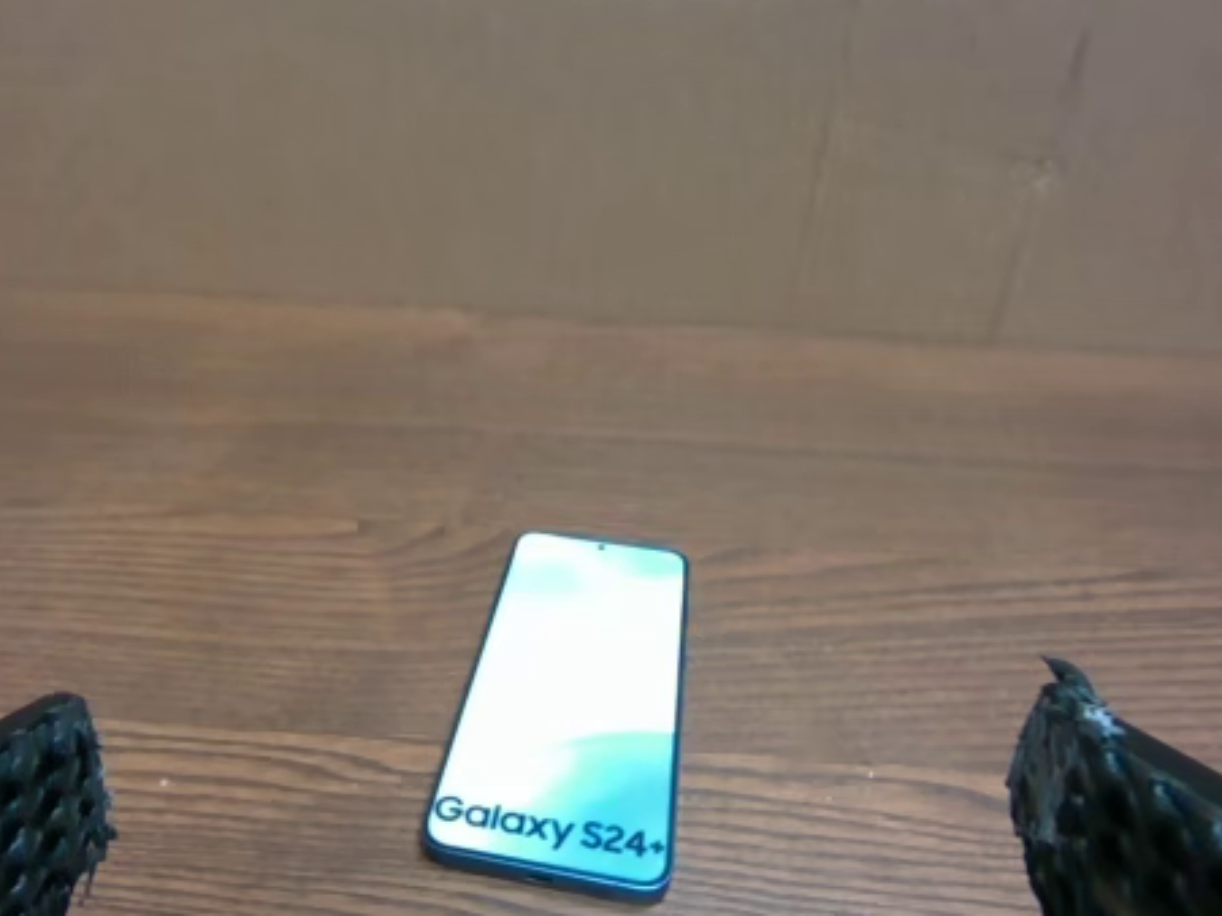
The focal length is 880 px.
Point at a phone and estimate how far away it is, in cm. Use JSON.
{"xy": [551, 803], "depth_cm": 27.1}
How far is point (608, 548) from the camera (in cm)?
37.8
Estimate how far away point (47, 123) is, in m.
0.563
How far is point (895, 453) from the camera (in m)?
0.477
